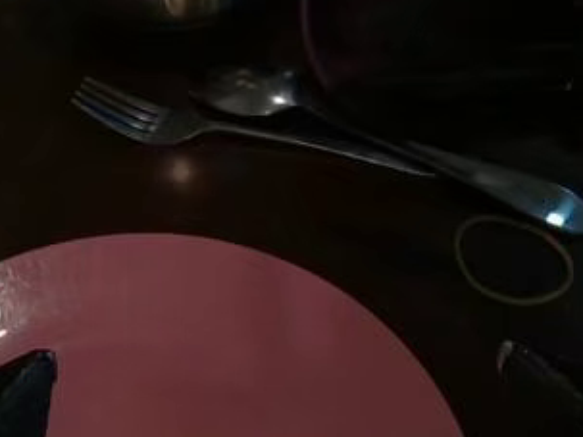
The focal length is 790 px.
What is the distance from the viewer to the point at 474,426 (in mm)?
241

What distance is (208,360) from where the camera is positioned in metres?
0.253

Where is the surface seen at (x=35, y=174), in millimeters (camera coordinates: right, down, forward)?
(-109, -19, 326)

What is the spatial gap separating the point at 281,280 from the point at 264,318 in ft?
0.047

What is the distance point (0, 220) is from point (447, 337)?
7.01 inches

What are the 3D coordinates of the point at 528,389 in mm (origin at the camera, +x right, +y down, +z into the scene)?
(30, 22, 102)

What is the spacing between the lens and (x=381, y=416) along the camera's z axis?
0.762ft

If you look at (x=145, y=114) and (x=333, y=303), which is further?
(x=145, y=114)

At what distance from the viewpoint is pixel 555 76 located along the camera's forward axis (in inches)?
8.87

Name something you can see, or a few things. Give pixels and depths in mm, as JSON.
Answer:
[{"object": "silver spoon", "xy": [520, 191], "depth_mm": 308}]

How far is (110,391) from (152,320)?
0.028 m

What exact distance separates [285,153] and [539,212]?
4.01 inches

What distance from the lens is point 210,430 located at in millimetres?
238

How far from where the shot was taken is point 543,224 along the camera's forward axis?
0.300 m

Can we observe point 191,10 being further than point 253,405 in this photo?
Yes

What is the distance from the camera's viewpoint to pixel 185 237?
273mm

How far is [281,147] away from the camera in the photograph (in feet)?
1.093

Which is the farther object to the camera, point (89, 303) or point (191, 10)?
point (191, 10)
